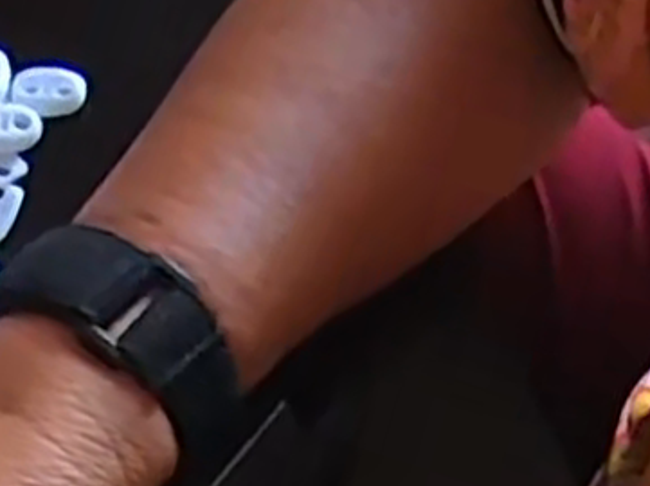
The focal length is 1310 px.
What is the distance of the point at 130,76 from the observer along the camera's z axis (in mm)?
486

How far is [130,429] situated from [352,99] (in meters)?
0.096

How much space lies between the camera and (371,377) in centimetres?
37.8

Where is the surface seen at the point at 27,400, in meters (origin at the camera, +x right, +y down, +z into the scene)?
(-0.059, 0.031, 0.259)

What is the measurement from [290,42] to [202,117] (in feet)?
0.097

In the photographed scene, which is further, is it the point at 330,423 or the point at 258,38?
the point at 330,423

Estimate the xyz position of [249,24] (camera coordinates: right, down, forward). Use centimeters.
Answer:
(-1.9, -5.5, 32.4)

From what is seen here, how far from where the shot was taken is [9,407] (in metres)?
0.259

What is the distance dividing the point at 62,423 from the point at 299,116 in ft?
0.306

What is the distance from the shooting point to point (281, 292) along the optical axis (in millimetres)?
292

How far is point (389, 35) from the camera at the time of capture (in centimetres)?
31.5

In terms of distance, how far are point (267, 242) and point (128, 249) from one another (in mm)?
33

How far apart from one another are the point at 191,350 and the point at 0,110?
14.3cm

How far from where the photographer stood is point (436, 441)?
380mm

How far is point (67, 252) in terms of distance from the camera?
28.1 centimetres

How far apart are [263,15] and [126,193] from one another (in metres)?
0.062

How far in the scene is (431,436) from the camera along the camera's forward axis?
0.380m

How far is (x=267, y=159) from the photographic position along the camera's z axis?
29.8 cm

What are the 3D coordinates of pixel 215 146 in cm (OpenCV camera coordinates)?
(-2.5, -2.2, 29.7)
